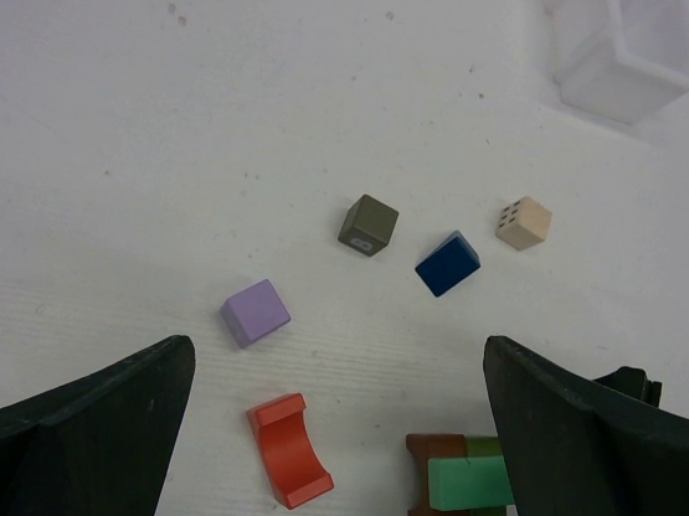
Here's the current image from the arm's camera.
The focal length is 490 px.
Operator: If the two objects switched spots, which would shift left in the camera's view, the red-orange arch block @ (289, 449) or the beige cube @ (523, 222)?
Robot: The beige cube
Operator: From the camera's view, which side of the beige cube @ (523, 222) should I push, right or left, to slide it away from the olive-grey cube @ (368, 222)?
Robot: Left
Operator: If fog creeps into the image from the bottom edge, which of the blue roof-shaped block @ (447, 263) or the red-orange arch block @ (289, 449) is swallowed first?
Robot: The red-orange arch block
Operator: If the purple cube @ (257, 311) is nudged a bit to the left in the camera view, does the horizontal gap between it and the olive-grey cube @ (368, 222) shrink?
Robot: No
Operator: If the arm must stay on the far side of the blue roof-shaped block @ (447, 263) from the purple cube @ (257, 311), which side of the blue roof-shaped block @ (447, 263) should it be on, right or left?
Robot: Right
Operator: Suppose the blue roof-shaped block @ (447, 263) is slid to the right in the camera's view while the gripper stays still. Relative to the gripper, is the blue roof-shaped block @ (447, 263) moving toward it or away from it?
Robot: Away from it
